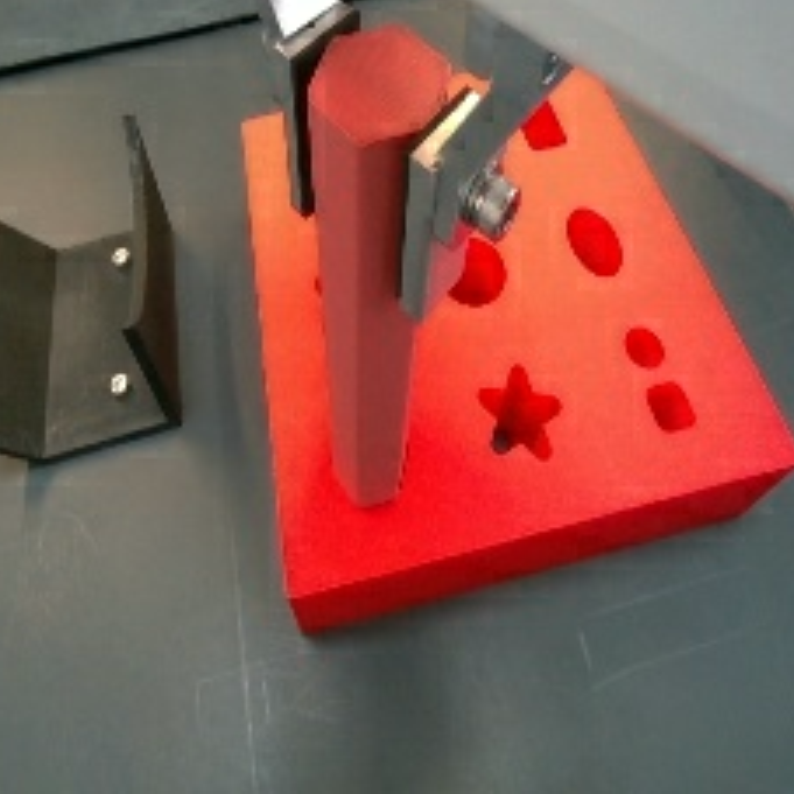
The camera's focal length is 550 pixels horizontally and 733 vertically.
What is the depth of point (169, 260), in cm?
35.1
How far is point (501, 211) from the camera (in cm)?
10.9
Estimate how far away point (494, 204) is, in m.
0.109
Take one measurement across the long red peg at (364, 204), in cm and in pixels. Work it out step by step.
Physical size ≈ 13.0 cm
Edges: (334, 459), (386, 29)
Apparent size = √((386 - 334)² + (459 - 29)²) = 433 px
